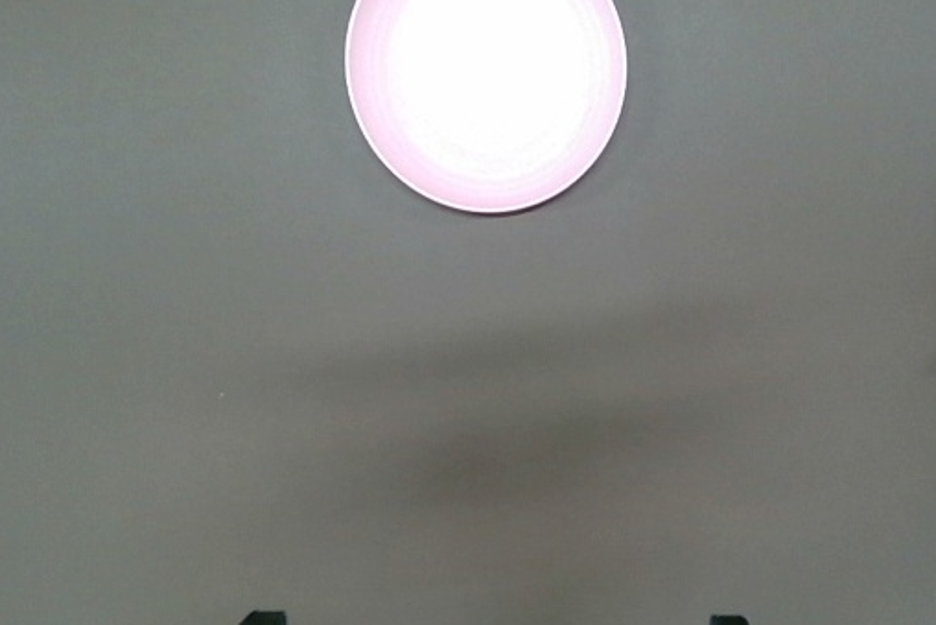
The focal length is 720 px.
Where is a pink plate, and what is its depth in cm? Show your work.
Pixel: (485, 58)
Opposite edges: (360, 126), (610, 1)
Apparent size = √((610 - 360)² + (126 - 1)²) = 280 px
Real size ≈ 19.7 cm
Depth = focal length × real size / apparent size = 720 × 19.7 / 280 = 50.7 cm
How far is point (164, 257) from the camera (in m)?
0.540
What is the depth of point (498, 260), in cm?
55.2
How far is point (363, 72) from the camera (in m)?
0.503
